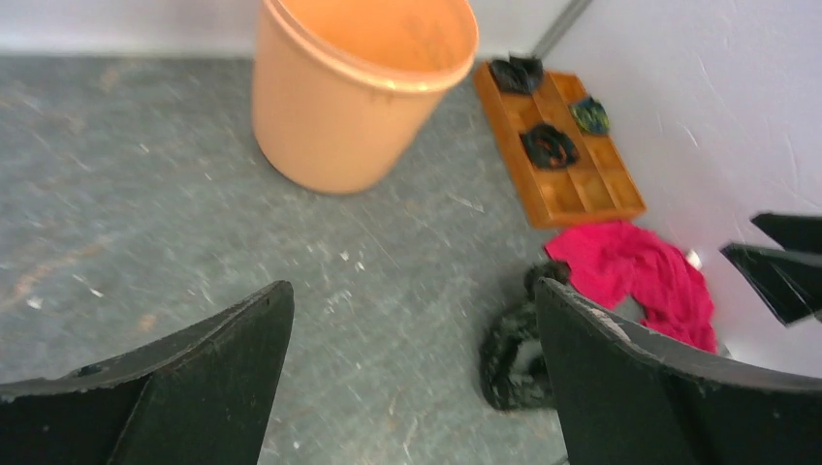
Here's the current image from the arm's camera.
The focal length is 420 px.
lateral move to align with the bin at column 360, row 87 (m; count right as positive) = -0.049
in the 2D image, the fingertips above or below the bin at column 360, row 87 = below
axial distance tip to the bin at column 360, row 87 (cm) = 27.0
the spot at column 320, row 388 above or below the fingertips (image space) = below
